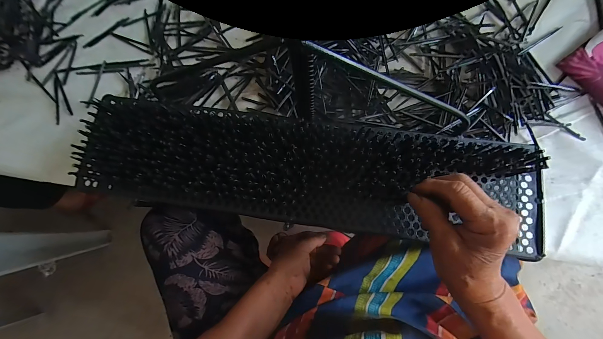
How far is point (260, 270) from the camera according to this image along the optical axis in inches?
17.10

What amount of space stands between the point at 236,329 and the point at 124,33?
0.546 meters

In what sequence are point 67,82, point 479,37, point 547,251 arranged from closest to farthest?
point 547,251
point 479,37
point 67,82

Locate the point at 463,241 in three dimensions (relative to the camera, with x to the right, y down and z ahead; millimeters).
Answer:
(141, 62, 227)

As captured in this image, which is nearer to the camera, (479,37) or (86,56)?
(479,37)

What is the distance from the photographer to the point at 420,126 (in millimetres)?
418

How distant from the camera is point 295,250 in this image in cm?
41.2

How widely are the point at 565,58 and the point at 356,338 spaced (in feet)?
1.737

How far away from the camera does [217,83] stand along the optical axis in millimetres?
460

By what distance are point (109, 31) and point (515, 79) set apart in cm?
71.7

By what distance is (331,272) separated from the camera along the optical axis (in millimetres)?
432

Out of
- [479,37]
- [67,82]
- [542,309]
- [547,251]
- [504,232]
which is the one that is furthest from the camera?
[542,309]

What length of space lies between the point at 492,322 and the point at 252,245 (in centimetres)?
41.4

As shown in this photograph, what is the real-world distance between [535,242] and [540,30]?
363mm

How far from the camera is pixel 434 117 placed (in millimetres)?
414

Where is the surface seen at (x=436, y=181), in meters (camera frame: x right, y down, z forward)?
(0.127, 0.011, 0.245)

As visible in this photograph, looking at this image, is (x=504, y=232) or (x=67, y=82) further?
(x=67, y=82)

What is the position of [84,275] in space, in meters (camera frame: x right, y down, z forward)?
(-0.887, 0.435, 1.066)

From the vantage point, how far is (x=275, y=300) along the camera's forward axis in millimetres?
360

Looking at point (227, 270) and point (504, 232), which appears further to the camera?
point (227, 270)

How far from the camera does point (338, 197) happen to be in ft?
1.117

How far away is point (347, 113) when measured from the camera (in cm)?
44.3

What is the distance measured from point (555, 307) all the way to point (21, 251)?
165.5 cm
